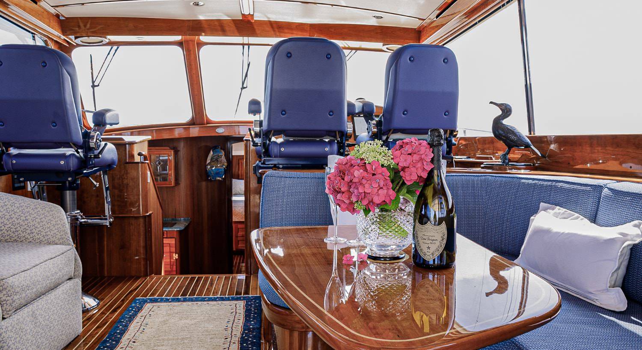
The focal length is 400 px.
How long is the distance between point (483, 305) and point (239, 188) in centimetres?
444

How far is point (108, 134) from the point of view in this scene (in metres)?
4.28

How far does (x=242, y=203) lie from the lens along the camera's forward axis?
5125 mm

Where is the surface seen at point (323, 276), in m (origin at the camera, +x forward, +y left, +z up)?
(0.88, -0.01, -0.22)

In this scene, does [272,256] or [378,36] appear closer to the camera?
[272,256]

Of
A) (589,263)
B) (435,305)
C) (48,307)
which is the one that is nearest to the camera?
(435,305)

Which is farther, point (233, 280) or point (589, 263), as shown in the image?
point (233, 280)

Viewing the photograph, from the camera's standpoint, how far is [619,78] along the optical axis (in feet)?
6.80

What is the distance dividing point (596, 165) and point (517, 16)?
4.44 feet

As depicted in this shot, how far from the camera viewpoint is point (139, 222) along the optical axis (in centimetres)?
296

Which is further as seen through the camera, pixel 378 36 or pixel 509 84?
pixel 378 36

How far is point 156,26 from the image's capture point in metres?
3.83

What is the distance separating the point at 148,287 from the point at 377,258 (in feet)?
6.76

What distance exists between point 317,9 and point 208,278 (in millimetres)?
2532

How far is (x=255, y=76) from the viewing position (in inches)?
176

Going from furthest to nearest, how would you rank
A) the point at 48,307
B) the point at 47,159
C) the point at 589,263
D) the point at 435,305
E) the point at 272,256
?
1. the point at 47,159
2. the point at 48,307
3. the point at 589,263
4. the point at 272,256
5. the point at 435,305

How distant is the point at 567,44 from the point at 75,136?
2810mm

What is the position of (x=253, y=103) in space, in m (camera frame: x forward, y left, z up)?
(2.61, 0.44, 0.46)

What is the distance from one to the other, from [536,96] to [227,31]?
9.24 feet

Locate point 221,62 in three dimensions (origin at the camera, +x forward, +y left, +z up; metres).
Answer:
(4.32, 1.07, 1.21)

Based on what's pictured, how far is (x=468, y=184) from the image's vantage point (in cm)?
190

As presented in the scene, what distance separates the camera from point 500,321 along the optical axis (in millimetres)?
655

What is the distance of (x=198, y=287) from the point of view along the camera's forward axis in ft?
8.28
